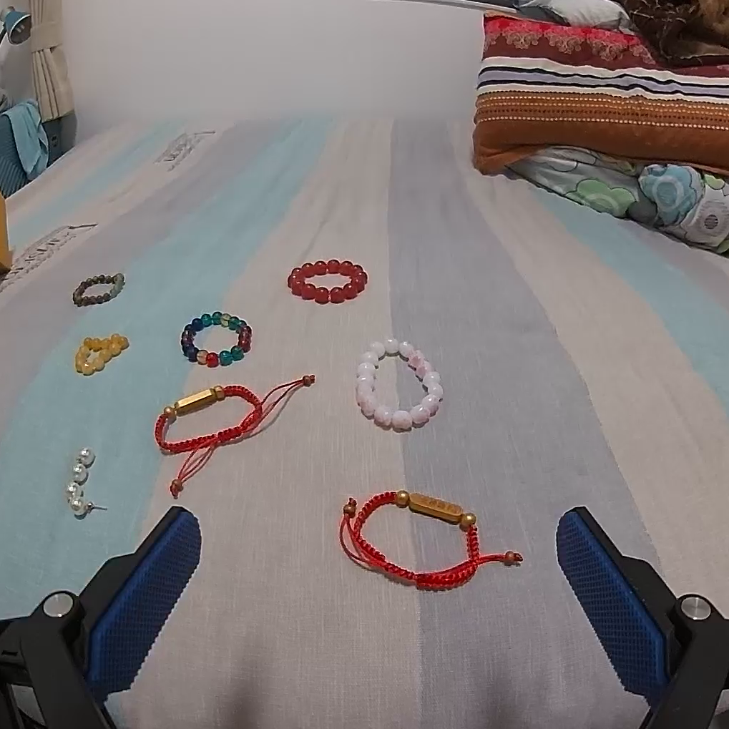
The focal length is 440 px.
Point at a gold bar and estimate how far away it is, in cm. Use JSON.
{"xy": [421, 504], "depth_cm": 23.0}
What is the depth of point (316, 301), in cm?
38.9
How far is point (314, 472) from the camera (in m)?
0.249
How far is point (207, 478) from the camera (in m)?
0.240
